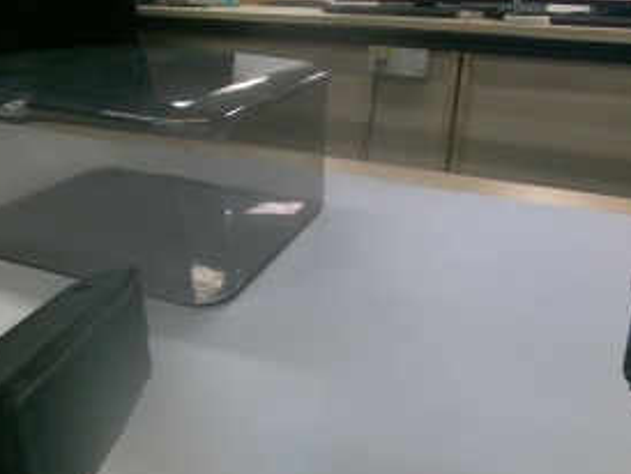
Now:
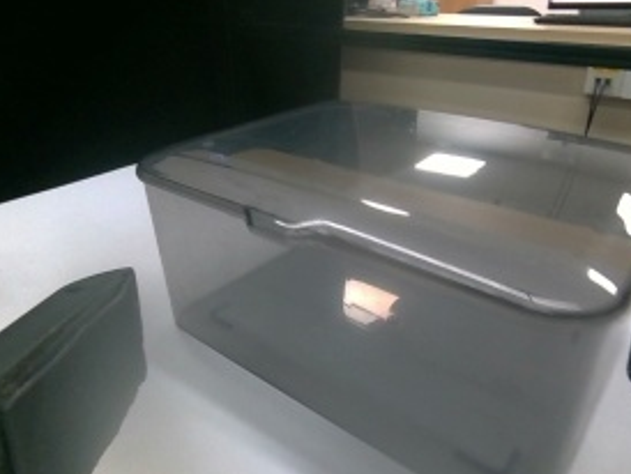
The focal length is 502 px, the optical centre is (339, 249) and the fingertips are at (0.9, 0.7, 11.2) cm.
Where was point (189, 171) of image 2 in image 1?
out of view
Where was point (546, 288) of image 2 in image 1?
[189, 114]
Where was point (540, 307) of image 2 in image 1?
[177, 125]
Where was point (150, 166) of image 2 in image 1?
out of view
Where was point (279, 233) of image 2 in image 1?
out of view
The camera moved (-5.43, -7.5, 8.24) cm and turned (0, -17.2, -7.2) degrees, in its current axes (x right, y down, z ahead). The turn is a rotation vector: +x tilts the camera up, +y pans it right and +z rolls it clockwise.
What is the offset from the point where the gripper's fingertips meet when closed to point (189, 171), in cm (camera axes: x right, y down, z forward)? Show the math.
Same point in image 1: out of view, so can't triangulate
Depth ≈ 23.9 cm
Right of the camera = (x − centre x) × depth ÷ focal length = (189 − 339) × 23.9 ÷ 502 = -7.1 cm
Down from the camera = (y − centre y) × depth ÷ focal length = (171 − 249) × 23.9 ÷ 502 = -3.7 cm
Offset = (right, down, depth) − fingertips = (-7.1, -3.7, 23.9) − (0.9, 0.7, 11.2) = (-8.0, -4.4, 12.7) cm
Would the fingertips close on that exact spot? no
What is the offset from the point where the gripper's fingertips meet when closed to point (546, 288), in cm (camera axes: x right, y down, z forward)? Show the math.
Same point in image 1: (189, 114)
Lens distortion: small
Without the rotation = (189, 114) rotated by (0, 17.2, 7.2) degrees = (361, 111)
Disparity in x = 361 − 546 = -185 px
Pixels from centre = 361 − 339 = 22 px
Depth = (focal length × move right − pixels from centre × move ahead) ÷ disparity = (502 × (-5.43) − 22 × 8.24) ÷ (-185) = (-2725.86 − 181.28) ÷ (-185) = -2907.14 ÷ (-185) = 15.7 cm
Right of the camera = (x − centre x) × depth ÷ focal length = (546 − 339) × 15.7 ÷ 502 = 6.5 cm
Down from the camera = (y − centre y) × depth ÷ focal length = (288 − 249) × 15.7 ÷ 502 = 1.2 cm
Offset = (right, down, depth) − fingertips = (6.5, 1.2, 15.7) − (0.9, 0.7, 11.2) = (5.6, 0.5, 4.5) cm
Would the fingertips close on that exact spot? no
